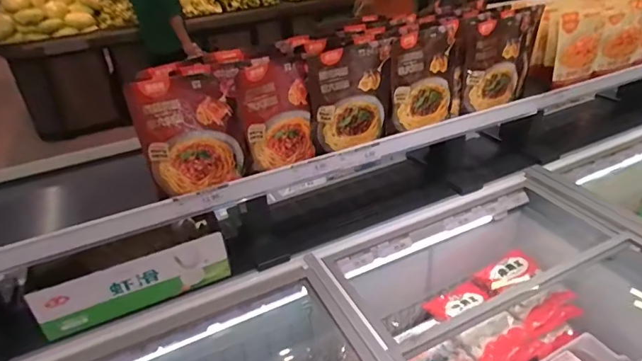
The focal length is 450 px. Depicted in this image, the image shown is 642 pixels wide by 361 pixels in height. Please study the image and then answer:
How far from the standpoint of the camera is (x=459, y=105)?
1.07 metres

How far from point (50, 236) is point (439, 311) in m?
0.92

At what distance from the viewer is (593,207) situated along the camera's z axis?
1.20 meters

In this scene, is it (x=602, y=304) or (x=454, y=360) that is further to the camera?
(x=602, y=304)

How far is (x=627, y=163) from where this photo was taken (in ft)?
4.69

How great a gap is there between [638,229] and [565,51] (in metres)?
0.48

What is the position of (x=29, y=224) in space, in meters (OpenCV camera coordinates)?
(-0.667, 0.101, 1.060)

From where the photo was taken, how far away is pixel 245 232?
1115 millimetres

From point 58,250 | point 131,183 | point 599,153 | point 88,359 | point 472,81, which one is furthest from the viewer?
point 599,153

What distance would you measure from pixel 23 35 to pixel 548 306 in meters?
2.71

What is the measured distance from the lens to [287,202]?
1226 mm

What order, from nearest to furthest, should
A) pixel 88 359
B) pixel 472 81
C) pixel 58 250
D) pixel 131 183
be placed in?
pixel 58 250, pixel 88 359, pixel 472 81, pixel 131 183

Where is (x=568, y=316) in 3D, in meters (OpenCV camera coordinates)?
(0.642, 0.352, 1.170)

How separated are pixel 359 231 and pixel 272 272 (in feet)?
0.85

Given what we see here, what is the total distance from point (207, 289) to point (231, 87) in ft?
1.43

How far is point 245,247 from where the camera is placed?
1.07 meters

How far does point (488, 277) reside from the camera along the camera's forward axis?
4.120 ft

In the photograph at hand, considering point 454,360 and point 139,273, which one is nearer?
point 139,273

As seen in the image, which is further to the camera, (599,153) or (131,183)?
(599,153)

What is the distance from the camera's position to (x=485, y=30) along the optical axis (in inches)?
39.05

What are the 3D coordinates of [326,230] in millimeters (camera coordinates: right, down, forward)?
(15, 129, 1182)

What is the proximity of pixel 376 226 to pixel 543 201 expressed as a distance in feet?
1.85

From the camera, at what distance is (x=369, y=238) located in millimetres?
1124
